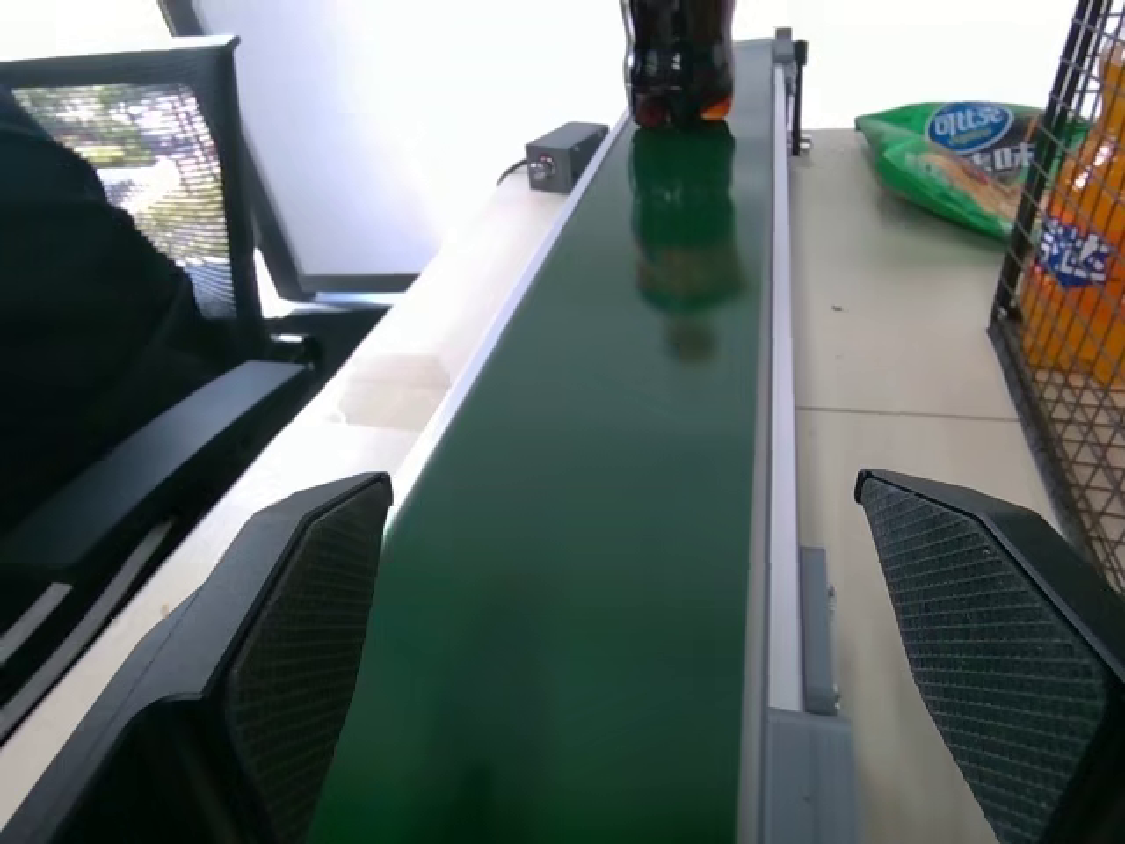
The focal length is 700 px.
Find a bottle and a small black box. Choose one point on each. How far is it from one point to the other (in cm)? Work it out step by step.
Bottle: pixel (677, 39), depth: about 36.5 cm
Small black box: pixel (559, 157), depth: about 52.2 cm
Offset across the image: about 6.3 cm
Depth offset = 52.2 - 36.5 = 15.7 cm
Straight-line distance = sqrt(offset across the image^2 + depth offset^2) = sqrt(6.3^2 + 15.7^2) = 16.9 cm
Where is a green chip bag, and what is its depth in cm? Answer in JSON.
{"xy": [955, 157], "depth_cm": 39.3}
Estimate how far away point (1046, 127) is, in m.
0.261
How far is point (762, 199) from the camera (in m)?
0.291
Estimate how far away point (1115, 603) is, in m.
0.065
